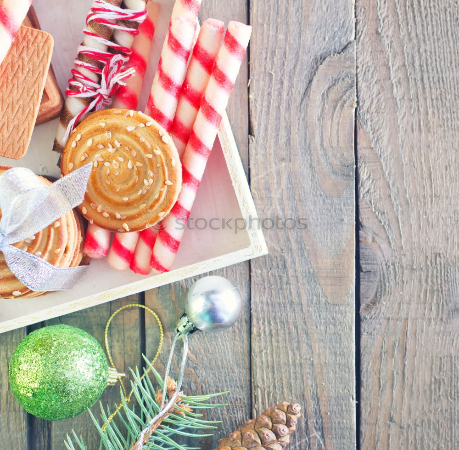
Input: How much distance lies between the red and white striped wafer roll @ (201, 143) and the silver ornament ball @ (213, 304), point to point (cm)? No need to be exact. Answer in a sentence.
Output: The straight-line distance between the red and white striped wafer roll @ (201, 143) and the silver ornament ball @ (213, 304) is 8 cm.
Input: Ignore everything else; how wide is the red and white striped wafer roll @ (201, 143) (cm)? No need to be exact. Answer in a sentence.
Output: Measured across, the red and white striped wafer roll @ (201, 143) comes to 1 cm.
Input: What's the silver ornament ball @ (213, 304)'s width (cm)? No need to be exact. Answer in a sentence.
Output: To grasp the silver ornament ball @ (213, 304), the gripper must open about 3 cm.
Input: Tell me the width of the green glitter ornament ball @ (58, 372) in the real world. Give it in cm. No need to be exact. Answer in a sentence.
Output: The estimated width of the green glitter ornament ball @ (58, 372) is 5 cm.
